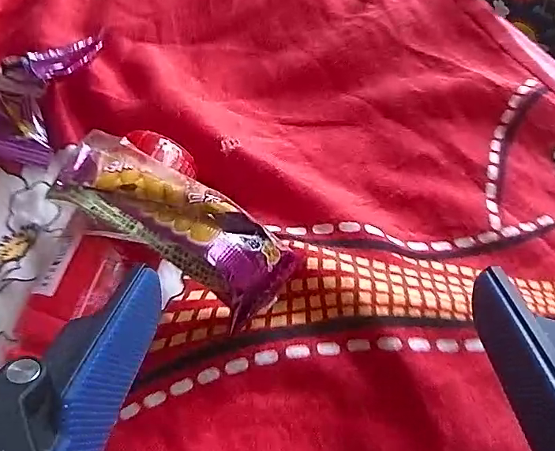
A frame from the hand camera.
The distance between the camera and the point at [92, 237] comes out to 0.13 m.
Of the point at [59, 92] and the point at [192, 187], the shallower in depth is the point at [192, 187].
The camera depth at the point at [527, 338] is 0.08 m.
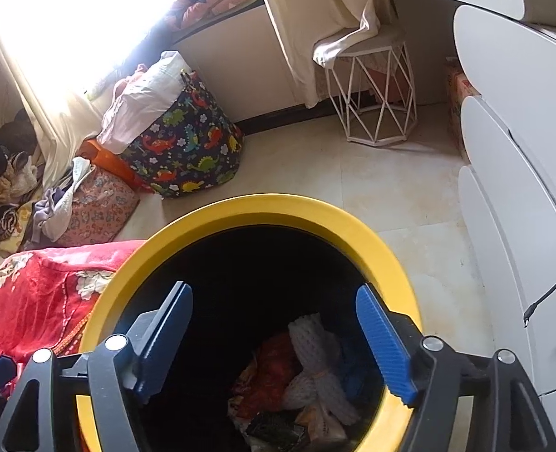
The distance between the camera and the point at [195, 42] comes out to 1.06 m.
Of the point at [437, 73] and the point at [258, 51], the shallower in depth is the point at [437, 73].
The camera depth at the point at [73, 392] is 0.06 m.
